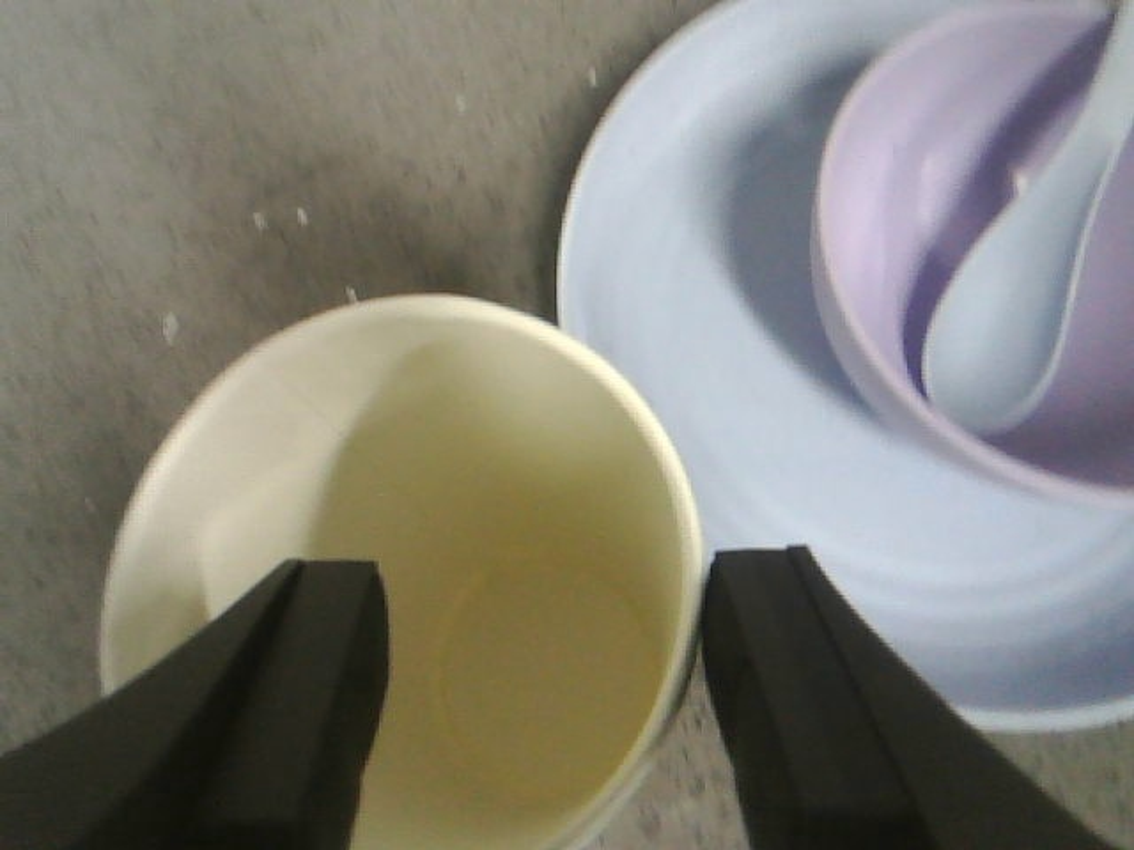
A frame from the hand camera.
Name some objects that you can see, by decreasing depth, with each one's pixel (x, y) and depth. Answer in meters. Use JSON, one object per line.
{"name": "light blue plate", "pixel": [684, 257], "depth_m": 0.273}
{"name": "purple bowl", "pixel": [945, 128], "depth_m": 0.265}
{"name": "light blue spoon", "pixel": [996, 337], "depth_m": 0.258}

